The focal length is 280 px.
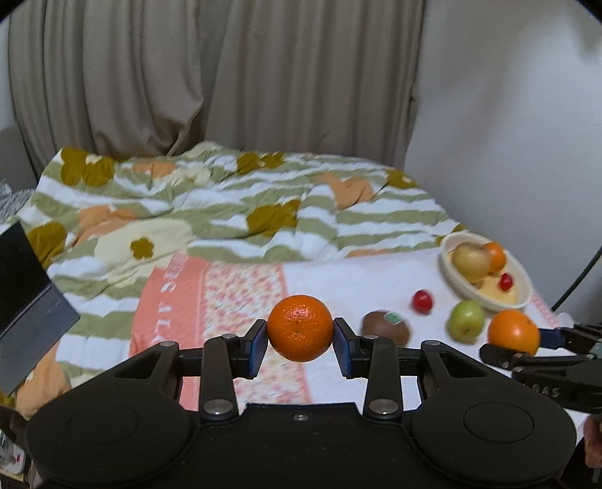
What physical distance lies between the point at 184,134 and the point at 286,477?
1333 millimetres

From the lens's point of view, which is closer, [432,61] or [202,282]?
[202,282]

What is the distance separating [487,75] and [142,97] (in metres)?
1.468

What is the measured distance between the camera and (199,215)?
797 mm

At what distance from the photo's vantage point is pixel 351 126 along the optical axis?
141.2cm

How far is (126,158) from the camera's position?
108.8 centimetres

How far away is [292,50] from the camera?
1.058 metres

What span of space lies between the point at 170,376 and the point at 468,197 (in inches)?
49.54

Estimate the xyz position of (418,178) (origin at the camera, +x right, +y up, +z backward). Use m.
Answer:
(0.613, 0.442, -1.347)

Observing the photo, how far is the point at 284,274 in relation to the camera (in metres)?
0.395

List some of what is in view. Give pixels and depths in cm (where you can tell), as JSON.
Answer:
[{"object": "mandarin", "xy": [300, 327], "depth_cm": 13.3}, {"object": "dark laptop", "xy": [22, 296]}]

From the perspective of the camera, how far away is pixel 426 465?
41 mm

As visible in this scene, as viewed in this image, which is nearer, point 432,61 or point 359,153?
point 432,61

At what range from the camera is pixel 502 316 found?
0.197 metres

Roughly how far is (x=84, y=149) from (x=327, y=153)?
1.303 metres

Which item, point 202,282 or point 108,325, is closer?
point 202,282

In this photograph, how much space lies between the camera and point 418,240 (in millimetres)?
747

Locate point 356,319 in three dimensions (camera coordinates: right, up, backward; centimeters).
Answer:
(6.8, -7.2, -34.6)
